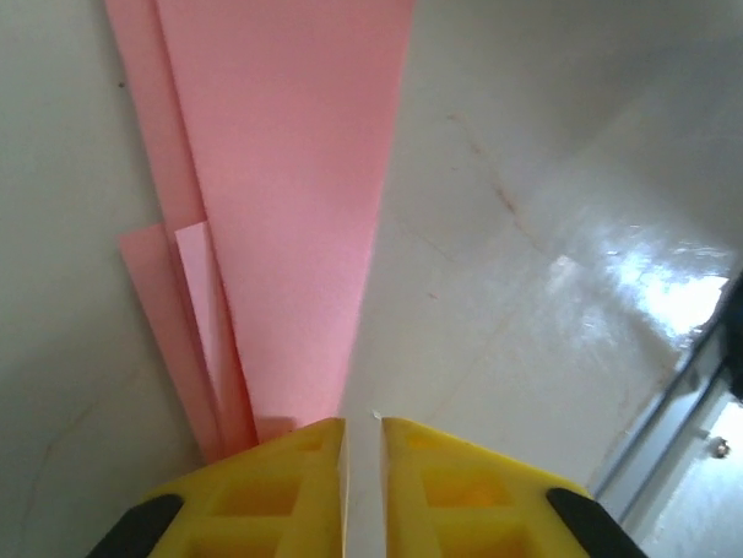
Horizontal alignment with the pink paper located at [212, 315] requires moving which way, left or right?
left
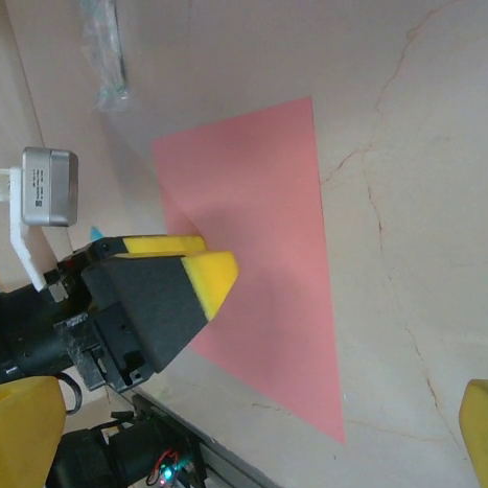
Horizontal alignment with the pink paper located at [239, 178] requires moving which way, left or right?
left
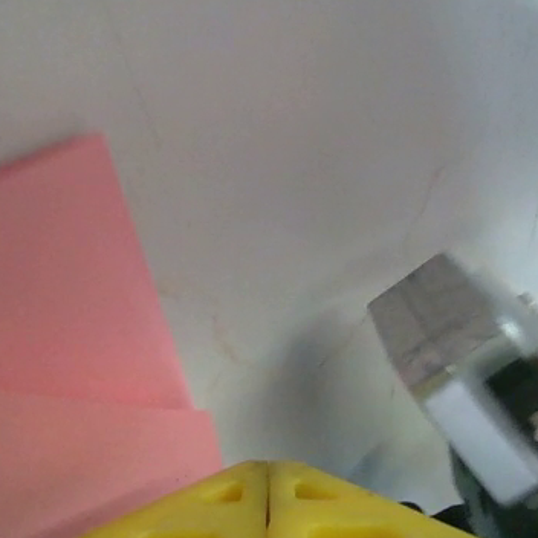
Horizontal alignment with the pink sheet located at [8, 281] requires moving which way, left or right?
left
